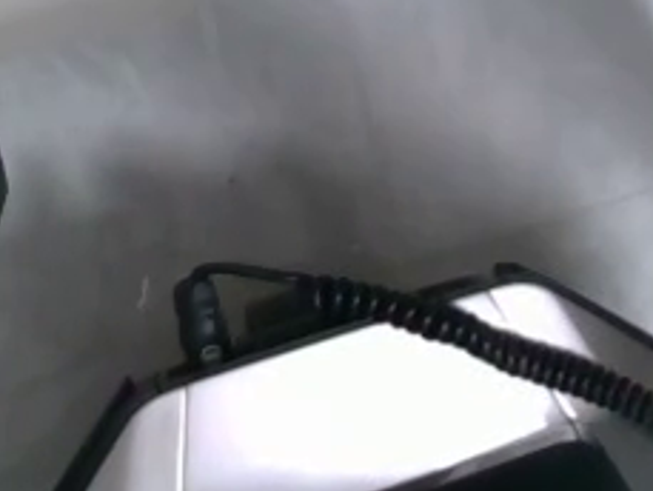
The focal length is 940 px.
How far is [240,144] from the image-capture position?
2.344 ft

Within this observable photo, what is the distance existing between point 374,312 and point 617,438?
160mm

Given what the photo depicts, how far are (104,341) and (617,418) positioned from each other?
0.37 meters

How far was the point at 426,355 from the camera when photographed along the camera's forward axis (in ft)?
1.70

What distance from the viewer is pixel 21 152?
0.67 m

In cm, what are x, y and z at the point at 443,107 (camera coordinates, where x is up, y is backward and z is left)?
(11.1, -75.3, -9.1)

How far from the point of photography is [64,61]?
677 mm

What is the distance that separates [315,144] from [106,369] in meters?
0.23

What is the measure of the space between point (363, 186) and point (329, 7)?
14.4 centimetres

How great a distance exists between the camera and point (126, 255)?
2.285 feet

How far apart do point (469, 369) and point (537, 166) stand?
11.74 inches

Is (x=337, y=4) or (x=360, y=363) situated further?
(x=337, y=4)

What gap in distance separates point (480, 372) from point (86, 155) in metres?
0.34

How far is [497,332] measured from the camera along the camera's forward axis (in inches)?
20.34

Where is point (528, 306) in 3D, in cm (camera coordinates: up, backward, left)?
(-3.4, -53.1, -11.1)

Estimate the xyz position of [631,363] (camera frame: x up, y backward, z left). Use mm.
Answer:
(-68, -547, -172)

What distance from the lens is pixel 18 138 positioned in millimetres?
672

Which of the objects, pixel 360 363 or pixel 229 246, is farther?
pixel 229 246

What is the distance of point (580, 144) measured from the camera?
782 millimetres

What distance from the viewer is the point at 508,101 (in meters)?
0.77
